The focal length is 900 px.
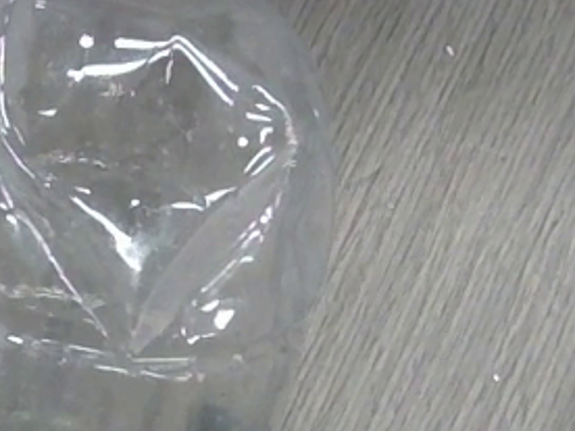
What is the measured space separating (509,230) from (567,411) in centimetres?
5.1

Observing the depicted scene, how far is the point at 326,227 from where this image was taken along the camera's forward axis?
262 mm

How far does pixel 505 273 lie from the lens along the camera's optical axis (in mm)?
265

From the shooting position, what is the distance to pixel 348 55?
0.276 metres

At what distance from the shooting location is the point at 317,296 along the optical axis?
0.842ft

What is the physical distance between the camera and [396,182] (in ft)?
0.880

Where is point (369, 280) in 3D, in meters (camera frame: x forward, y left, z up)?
(0.260, -0.021, -0.018)

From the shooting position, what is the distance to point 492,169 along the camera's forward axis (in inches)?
10.72

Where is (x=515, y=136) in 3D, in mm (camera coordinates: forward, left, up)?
(276, -60, 21)

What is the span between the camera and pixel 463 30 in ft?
0.924

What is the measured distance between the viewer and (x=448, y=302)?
0.858 feet

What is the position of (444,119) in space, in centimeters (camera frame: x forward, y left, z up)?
(27.4, -4.2, 2.6)

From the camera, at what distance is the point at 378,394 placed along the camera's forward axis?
0.253m
